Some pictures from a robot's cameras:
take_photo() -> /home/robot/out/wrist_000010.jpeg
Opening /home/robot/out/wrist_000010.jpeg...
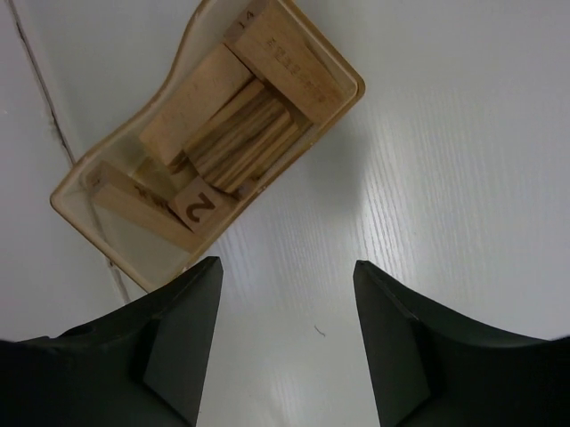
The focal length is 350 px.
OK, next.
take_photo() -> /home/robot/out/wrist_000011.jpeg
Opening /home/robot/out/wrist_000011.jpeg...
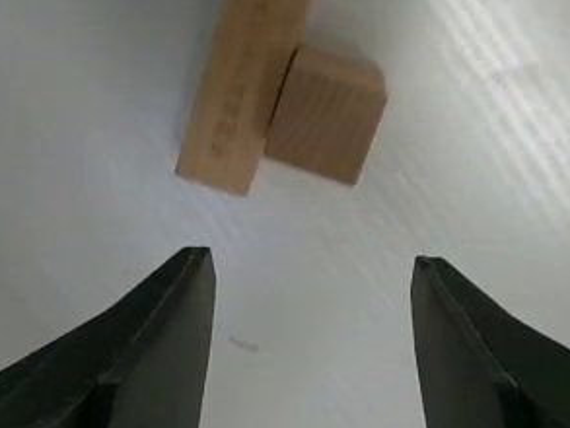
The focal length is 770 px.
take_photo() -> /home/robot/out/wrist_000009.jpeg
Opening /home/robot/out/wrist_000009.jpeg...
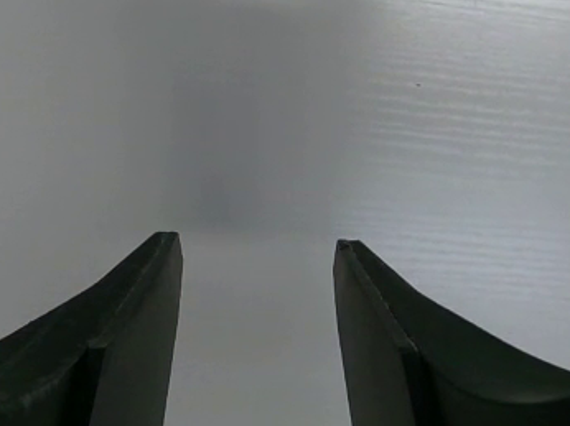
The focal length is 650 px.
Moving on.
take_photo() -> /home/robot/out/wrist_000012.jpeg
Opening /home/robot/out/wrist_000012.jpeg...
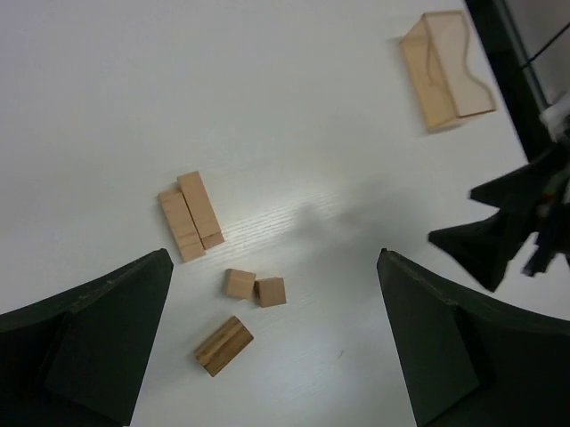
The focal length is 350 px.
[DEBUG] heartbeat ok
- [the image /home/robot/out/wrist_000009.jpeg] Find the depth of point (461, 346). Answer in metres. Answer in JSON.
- {"result_m": 0.086}
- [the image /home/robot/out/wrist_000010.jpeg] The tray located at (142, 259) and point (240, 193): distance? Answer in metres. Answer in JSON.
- {"result_m": 0.068}
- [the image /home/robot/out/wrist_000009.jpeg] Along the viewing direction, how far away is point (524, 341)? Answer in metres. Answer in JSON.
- {"result_m": 0.292}
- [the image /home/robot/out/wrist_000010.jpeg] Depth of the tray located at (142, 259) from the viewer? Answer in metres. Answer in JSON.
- {"result_m": 0.201}
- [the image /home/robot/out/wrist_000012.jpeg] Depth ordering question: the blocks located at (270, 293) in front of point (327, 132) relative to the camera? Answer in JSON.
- {"result": true}
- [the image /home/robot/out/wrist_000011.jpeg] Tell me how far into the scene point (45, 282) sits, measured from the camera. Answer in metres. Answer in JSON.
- {"result_m": 0.283}
